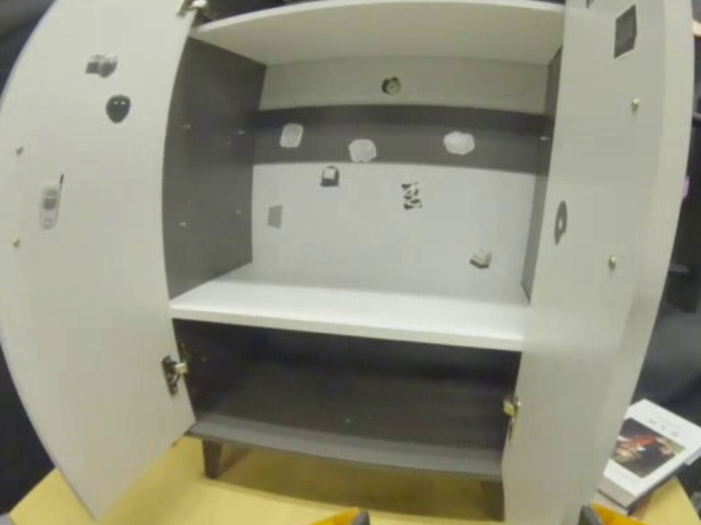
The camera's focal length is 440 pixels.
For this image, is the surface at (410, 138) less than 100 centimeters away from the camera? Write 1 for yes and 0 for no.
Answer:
1
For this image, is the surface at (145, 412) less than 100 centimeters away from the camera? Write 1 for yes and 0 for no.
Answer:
1
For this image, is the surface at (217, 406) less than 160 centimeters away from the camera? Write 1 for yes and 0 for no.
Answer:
1
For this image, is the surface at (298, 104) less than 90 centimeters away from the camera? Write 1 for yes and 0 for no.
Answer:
1
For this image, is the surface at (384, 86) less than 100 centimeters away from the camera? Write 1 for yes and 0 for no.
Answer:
1
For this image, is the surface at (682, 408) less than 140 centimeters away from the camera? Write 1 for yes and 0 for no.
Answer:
1
